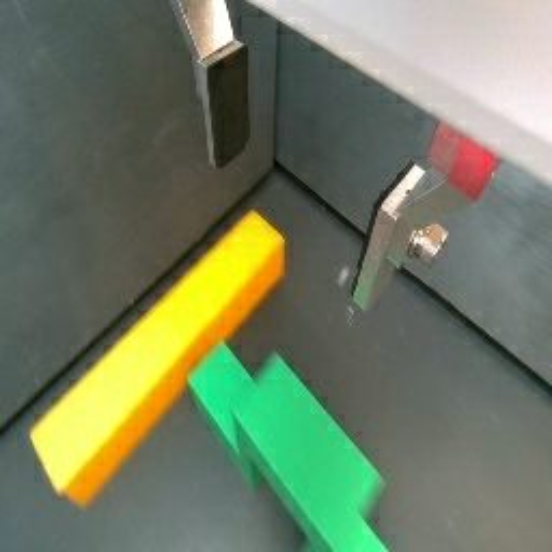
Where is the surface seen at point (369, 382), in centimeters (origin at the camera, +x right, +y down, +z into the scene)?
(7.9, 6.1, 26.4)

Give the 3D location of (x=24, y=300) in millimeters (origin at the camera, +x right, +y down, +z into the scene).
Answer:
(-177, 12, 242)

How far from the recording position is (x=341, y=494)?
0.14 m

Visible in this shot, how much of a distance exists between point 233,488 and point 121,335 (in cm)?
13.1

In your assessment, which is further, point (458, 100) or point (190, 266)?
point (190, 266)

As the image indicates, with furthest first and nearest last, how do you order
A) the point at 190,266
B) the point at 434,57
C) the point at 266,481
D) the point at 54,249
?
the point at 190,266, the point at 54,249, the point at 266,481, the point at 434,57

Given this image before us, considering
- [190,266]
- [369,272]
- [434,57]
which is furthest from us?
[190,266]

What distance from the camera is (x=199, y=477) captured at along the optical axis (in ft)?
0.76

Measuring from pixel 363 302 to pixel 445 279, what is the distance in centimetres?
19.4

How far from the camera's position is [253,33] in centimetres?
33.7

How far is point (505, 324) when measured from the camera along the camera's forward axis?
0.27 metres

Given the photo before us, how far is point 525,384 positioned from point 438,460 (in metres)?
0.09

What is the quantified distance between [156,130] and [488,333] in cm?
30.6

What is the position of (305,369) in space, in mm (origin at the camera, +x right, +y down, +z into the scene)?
(28, 54, 268)

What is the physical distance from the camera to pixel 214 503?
0.23m

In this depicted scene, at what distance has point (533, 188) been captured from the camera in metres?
0.24

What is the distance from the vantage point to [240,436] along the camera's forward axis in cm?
16.6

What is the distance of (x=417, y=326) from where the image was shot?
28.7 cm

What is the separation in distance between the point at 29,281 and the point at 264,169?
0.22m

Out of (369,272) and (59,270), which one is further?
(59,270)

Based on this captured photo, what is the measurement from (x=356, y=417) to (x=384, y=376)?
0.04 m

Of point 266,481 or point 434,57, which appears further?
point 266,481

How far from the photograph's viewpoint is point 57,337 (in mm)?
253
